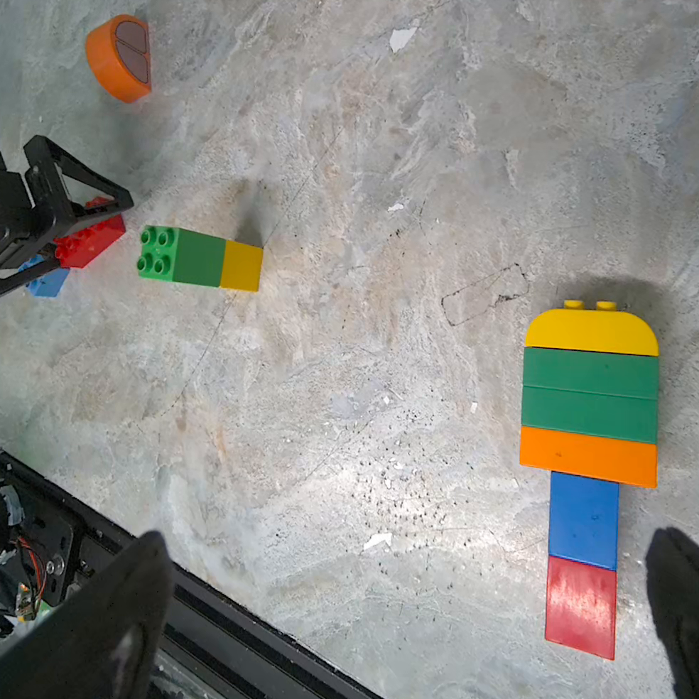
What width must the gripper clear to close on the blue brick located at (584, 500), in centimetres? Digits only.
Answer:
3.1
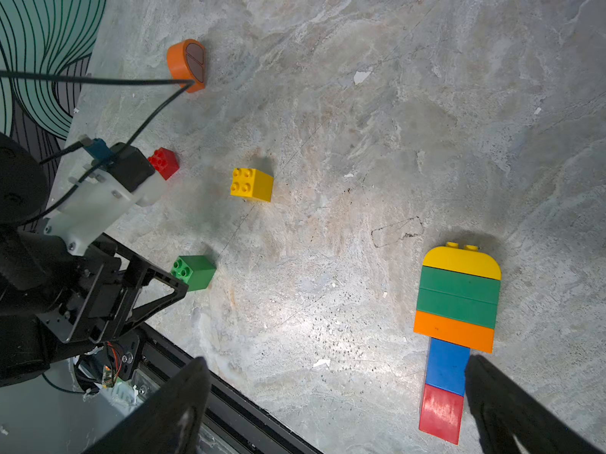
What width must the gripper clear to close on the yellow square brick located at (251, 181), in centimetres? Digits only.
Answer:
3.4
